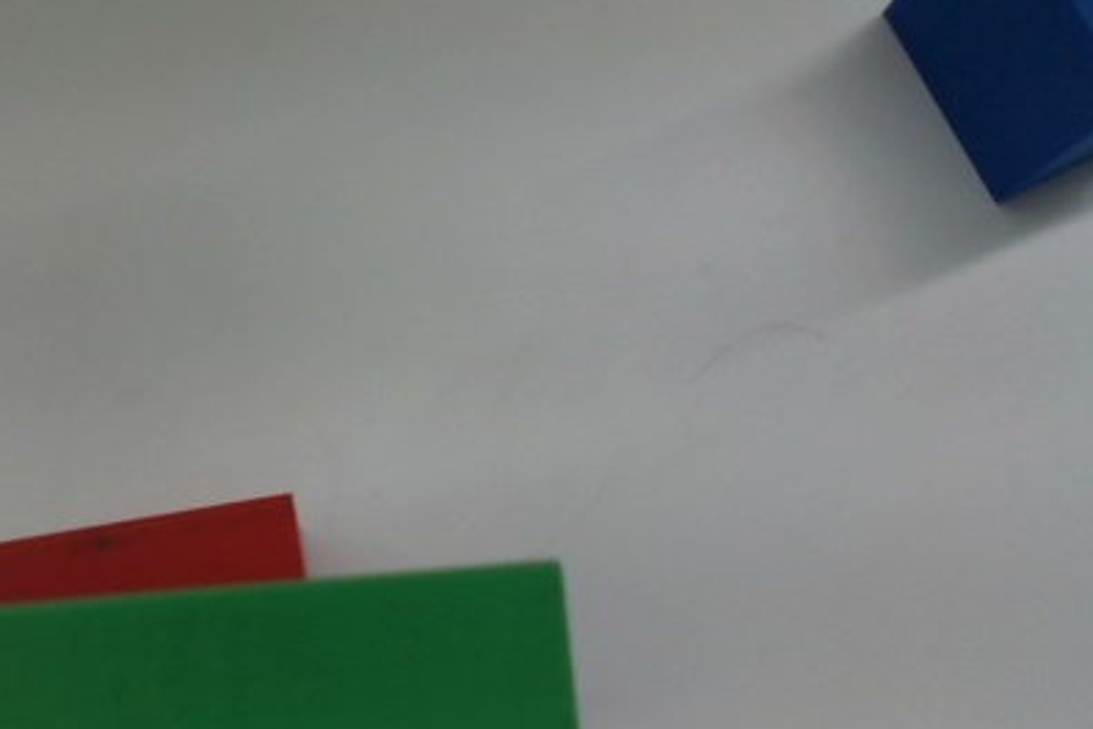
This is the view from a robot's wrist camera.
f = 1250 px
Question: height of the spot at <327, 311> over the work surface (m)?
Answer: 0.000

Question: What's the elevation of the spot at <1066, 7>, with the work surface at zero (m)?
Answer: 0.031

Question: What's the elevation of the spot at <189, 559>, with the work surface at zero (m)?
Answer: 0.044

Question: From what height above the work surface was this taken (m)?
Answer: 0.227

